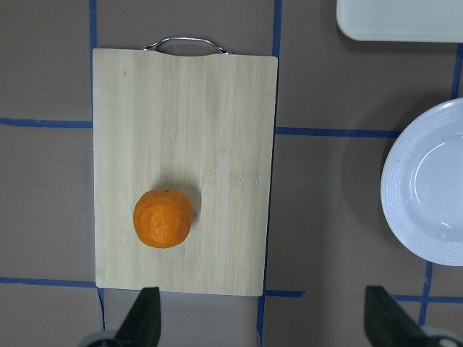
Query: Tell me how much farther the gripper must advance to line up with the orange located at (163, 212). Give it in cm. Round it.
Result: 24cm
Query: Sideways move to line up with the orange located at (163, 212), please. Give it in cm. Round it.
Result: left by 10cm
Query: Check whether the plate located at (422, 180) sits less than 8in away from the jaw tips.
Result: no
